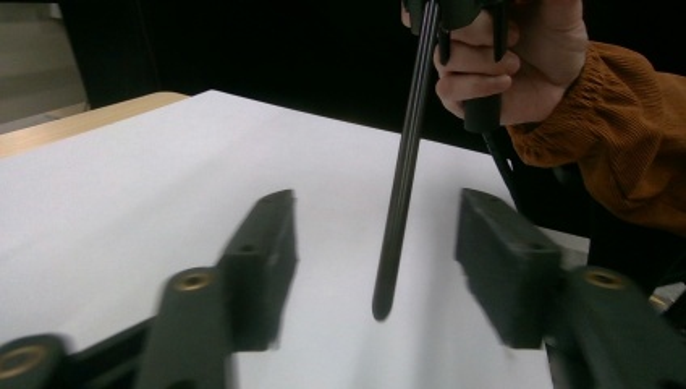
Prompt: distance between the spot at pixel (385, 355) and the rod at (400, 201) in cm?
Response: Measured point to point, the spot at pixel (385, 355) and the rod at (400, 201) are 13.8 centimeters apart.

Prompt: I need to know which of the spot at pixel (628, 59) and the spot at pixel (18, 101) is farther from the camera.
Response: Out of the spot at pixel (628, 59) and the spot at pixel (18, 101), the one further from the camera is the spot at pixel (18, 101).

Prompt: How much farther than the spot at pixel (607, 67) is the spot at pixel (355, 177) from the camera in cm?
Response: The distance from the camera to the spot at pixel (355, 177) minus the distance to the spot at pixel (607, 67) comes out to 15.6 centimeters.

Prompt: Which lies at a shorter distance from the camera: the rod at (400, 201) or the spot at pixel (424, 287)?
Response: Measured from the camera, the closer of the rod at (400, 201) and the spot at pixel (424, 287) is the rod at (400, 201).

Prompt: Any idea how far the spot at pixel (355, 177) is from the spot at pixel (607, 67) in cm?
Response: The actual distance between the spot at pixel (355, 177) and the spot at pixel (607, 67) is close to 24.3 centimeters.

